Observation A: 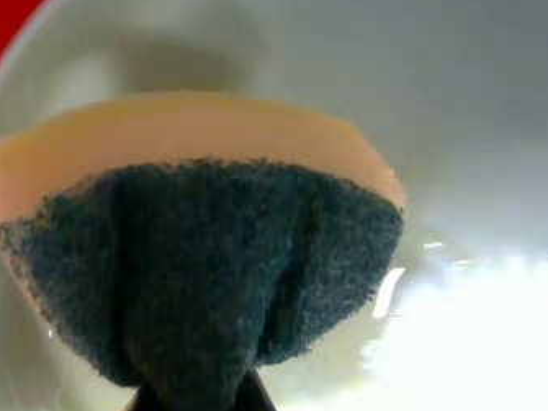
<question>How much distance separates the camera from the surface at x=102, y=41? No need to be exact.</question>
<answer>Maybe 8 cm.</answer>
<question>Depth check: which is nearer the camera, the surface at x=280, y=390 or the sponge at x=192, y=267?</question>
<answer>The sponge at x=192, y=267, it seems.</answer>
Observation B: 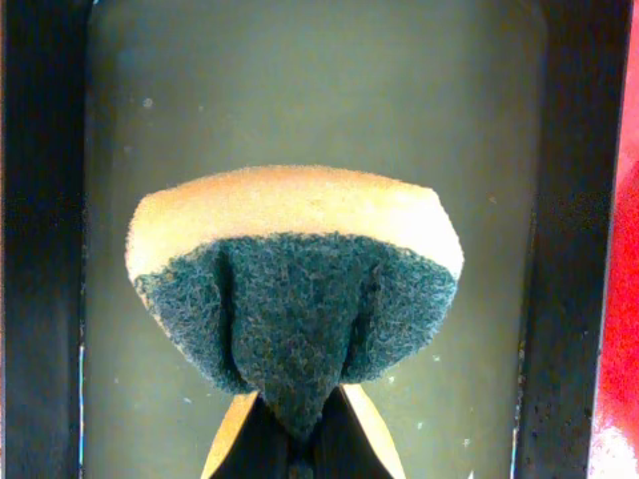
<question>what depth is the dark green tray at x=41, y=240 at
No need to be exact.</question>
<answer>It's roughly 15 cm from the lens.</answer>
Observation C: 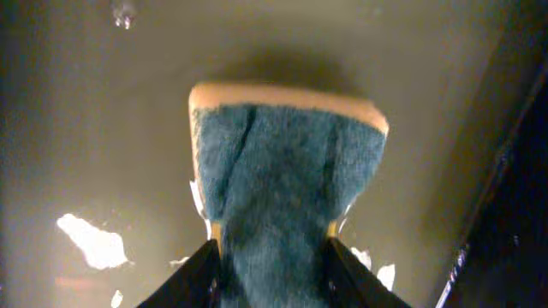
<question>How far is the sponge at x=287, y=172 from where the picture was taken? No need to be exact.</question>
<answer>It's about 8 cm away.</answer>
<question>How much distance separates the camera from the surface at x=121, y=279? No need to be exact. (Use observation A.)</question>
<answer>Somewhere near 7 cm.</answer>
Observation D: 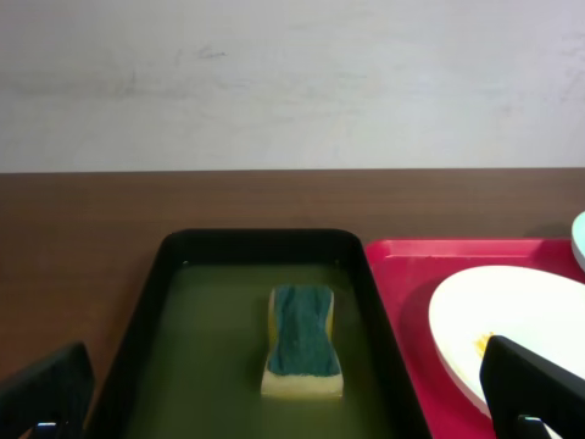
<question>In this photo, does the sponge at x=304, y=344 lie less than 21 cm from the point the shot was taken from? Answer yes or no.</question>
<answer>no</answer>
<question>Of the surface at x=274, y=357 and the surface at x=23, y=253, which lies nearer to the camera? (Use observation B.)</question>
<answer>The surface at x=274, y=357 sits closer.</answer>
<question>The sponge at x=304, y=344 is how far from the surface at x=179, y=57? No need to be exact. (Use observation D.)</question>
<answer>roughly 43 cm</answer>
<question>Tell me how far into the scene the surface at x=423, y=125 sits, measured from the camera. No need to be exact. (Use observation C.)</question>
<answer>The surface at x=423, y=125 sits about 9 cm away.</answer>
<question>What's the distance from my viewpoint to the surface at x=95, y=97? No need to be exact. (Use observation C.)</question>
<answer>Depth: 9 cm.</answer>
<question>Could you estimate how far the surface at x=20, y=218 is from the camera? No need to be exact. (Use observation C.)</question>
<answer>Estimated at 11 cm.</answer>
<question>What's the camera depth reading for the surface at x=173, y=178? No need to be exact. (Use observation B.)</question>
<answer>Around 17 cm.</answer>
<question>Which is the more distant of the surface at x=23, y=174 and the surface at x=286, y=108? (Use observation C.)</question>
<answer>the surface at x=23, y=174</answer>
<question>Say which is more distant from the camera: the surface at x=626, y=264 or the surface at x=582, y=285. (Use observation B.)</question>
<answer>The surface at x=626, y=264 is more distant.</answer>
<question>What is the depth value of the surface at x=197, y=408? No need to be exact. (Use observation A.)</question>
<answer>The depth is 7 cm.</answer>
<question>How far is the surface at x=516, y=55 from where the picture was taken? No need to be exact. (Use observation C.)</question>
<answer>9 cm or so.</answer>
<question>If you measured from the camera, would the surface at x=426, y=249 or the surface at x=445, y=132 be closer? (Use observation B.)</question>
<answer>The surface at x=426, y=249.</answer>
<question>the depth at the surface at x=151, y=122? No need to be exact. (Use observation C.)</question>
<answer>Close to 10 cm.</answer>
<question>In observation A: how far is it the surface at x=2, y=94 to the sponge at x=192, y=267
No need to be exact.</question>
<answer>~5 cm</answer>
